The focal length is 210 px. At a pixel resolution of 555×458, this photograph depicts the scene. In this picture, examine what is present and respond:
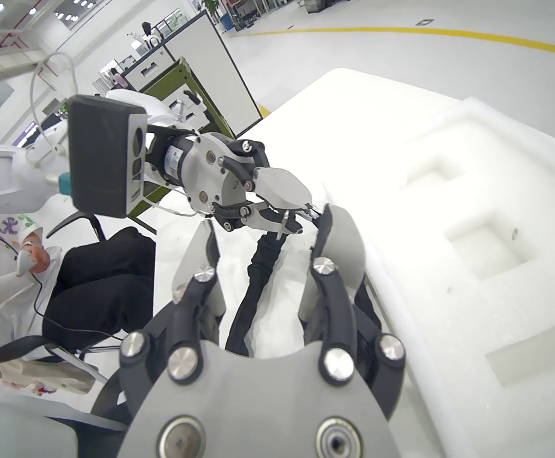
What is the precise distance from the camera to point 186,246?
401mm

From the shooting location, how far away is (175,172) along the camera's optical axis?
0.216 m

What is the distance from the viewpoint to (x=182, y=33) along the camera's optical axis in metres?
1.153

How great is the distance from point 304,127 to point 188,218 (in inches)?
12.22

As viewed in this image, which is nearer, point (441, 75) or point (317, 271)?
point (317, 271)

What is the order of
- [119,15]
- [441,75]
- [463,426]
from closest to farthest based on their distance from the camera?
[463,426] < [441,75] < [119,15]

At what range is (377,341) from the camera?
6.8cm

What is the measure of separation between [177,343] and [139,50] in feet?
22.027

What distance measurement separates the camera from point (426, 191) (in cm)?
21.1

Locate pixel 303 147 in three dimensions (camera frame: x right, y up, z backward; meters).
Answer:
(0.061, 0.143, -0.391)

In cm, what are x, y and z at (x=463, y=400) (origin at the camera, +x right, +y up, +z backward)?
(12.8, -11.8, -12.2)

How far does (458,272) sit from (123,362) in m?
0.227

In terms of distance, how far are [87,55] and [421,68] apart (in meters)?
6.365

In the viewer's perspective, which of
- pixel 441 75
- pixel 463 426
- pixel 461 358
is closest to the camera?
pixel 463 426

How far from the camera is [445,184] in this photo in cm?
20.3

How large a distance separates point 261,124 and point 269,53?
10.227 feet

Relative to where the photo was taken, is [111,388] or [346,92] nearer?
[346,92]

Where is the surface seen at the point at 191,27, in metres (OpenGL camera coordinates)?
(-0.463, 1.150, -1.153)

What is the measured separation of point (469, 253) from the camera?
0.173 m

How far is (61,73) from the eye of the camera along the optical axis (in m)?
3.908

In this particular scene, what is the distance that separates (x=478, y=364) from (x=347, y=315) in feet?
0.486

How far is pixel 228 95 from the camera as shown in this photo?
4.623 ft

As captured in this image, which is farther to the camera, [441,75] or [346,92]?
[441,75]
